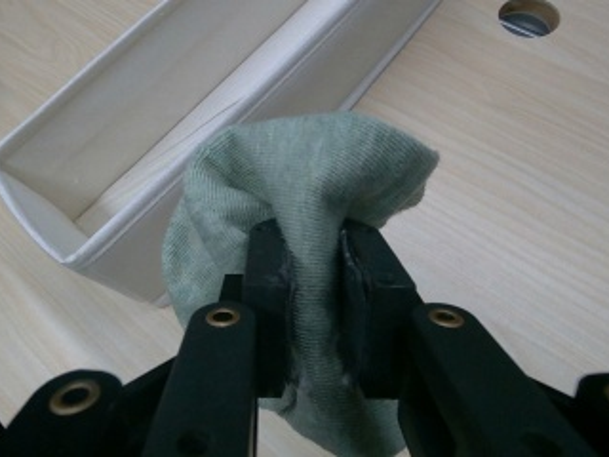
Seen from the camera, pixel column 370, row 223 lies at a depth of 12.3cm.
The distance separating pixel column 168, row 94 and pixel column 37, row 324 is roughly 19.9cm.
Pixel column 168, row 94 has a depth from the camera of 31.2cm.
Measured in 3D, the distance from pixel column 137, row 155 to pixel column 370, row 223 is 25.9cm.
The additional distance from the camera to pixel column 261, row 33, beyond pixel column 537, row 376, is 9.9cm.
